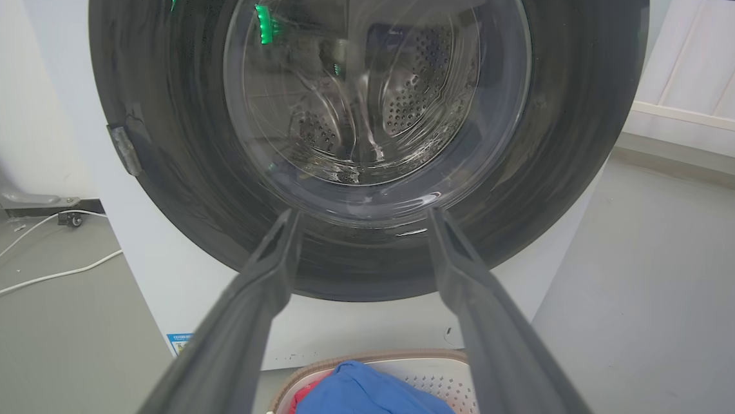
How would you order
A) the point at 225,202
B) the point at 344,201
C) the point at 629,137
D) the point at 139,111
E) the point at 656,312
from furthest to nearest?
the point at 629,137 > the point at 656,312 > the point at 344,201 > the point at 225,202 > the point at 139,111

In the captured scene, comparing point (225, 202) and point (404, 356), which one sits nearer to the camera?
point (225, 202)

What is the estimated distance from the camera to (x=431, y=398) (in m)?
0.459

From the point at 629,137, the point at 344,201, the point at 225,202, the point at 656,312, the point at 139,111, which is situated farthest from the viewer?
the point at 629,137

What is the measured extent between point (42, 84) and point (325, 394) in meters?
1.022

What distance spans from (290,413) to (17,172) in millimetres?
1094

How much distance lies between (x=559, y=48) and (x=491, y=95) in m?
0.086

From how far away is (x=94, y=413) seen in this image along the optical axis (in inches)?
19.90

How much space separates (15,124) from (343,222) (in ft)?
3.412

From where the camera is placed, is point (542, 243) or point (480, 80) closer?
point (480, 80)

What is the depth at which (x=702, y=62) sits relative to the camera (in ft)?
4.225

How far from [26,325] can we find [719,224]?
1953 mm

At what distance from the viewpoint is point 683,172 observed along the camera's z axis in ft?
4.340

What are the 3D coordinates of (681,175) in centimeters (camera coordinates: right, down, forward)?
(136.7, -13.8, 131.1)

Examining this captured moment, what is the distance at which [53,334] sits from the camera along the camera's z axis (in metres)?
0.624

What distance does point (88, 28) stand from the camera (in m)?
0.232

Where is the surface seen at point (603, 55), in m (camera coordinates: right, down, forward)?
(0.217, -0.139, 0.278)

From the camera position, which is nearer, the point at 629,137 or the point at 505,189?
the point at 505,189

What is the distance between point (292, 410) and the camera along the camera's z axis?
40.0 cm

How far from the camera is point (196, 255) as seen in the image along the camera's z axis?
0.391 meters

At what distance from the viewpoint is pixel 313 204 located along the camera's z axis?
38.5 centimetres

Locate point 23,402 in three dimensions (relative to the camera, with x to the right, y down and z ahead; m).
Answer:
(-0.590, 0.336, 0.508)

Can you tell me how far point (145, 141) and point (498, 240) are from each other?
1.256 feet
